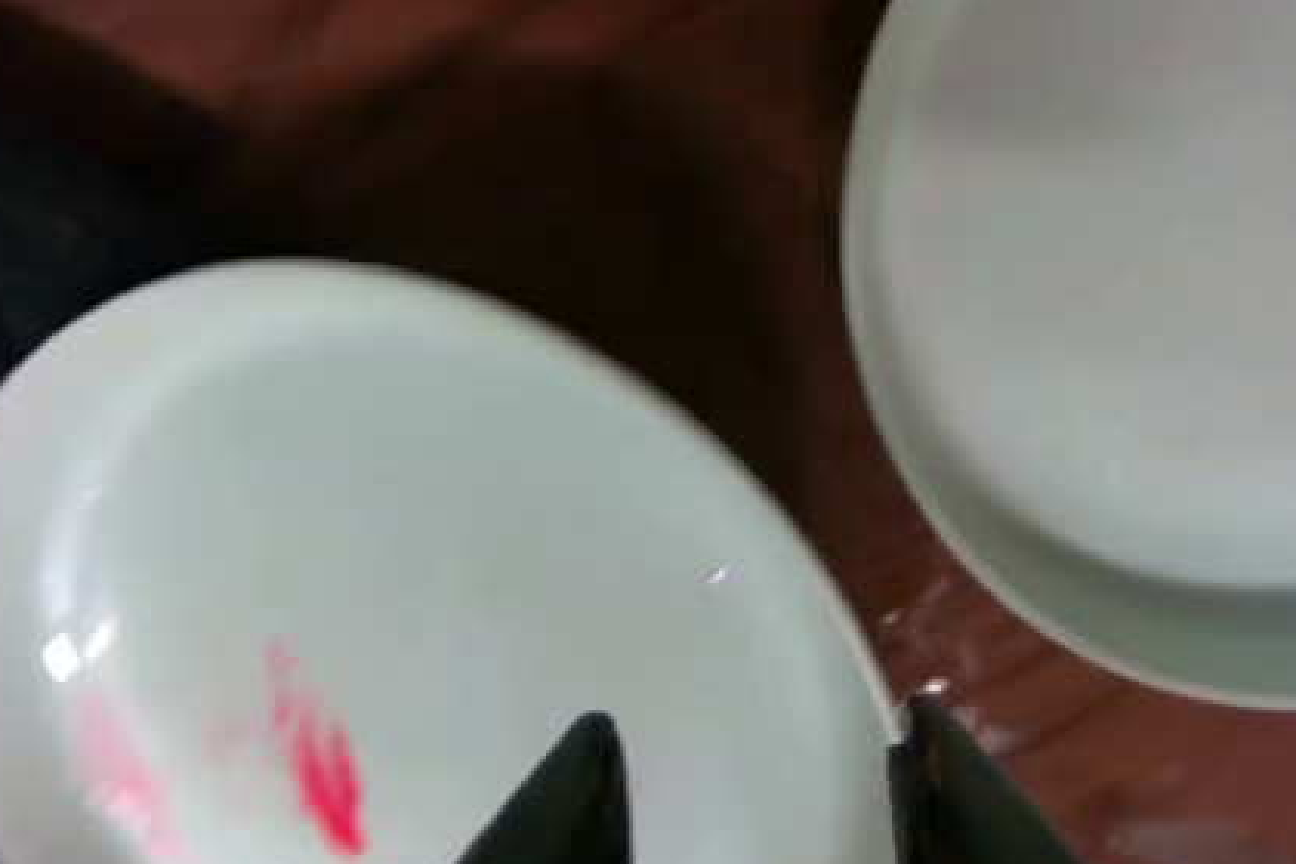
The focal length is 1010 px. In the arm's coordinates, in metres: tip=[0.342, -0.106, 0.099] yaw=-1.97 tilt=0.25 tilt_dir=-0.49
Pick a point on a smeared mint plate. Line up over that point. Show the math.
Smeared mint plate: pixel (374, 637)
Going straight down, the gripper lands at: (723, 496)
Offset right in the image ≈ -0.069 m
Offset up in the image ≈ -0.028 m
Image right, in the arm's axes = (cos(yaw), sin(yaw)) = (cos(-1.97), sin(-1.97)) = (-0.389, -0.921)
Image up, in the arm's axes = (-sin(yaw), cos(yaw)) = (0.921, -0.389)
Move = offset right × image right + offset up × image up = -0.069 × (-0.389, -0.921) + (-0.028) × (0.921, -0.389) = (0.001, 0.074) m
Target = tip + move = (0.342, -0.106) + (0.001, 0.074) = (0.343, -0.032) m
Length of the move = √(0.001² + 0.074²) = 0.074 m
Lined up already (within 0.02 m)? 0.074 ≥ 0.02, so no
